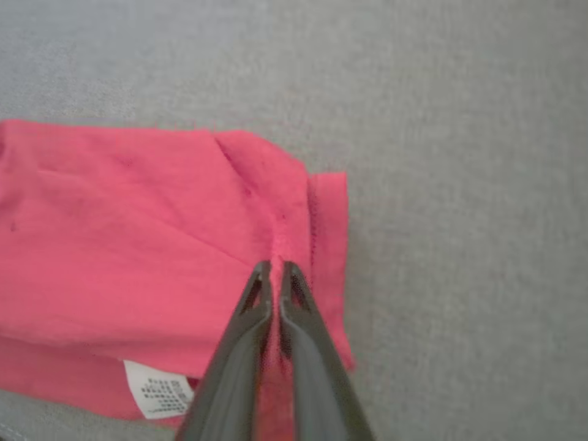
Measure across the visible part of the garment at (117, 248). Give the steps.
Real span ≈ 15.5 cm
Opposite edges: (109, 416), (123, 129)
Span in pixels = √((123 − 109)² + (416 − 129)²) = 287 px
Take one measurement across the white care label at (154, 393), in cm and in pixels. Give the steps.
Real span ≈ 2.6 cm
Opposite edges: (147, 418), (161, 370)
Span in pixels = √((161 − 147)² + (418 − 370)²) = 50 px
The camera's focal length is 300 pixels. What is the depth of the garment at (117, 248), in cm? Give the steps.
Depth = focal length × real span / span in pixels = 300 × 15.5 / 287 = 16.2 cm
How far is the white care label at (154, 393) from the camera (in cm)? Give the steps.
Depth = focal length × real span / span in pixels = 300 × 2.6 / 50 = 15.6 cm
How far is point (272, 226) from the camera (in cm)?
14.9
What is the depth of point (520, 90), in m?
0.16
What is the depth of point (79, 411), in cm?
15.5
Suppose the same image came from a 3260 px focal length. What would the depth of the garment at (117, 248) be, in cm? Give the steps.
Depth = focal length × real span / span in pixels = 3260 × 15.5 / 287 = 176.1 cm
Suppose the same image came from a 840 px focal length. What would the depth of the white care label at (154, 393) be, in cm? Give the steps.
Depth = focal length × real span / span in pixels = 840 × 2.6 / 50 = 43.7 cm
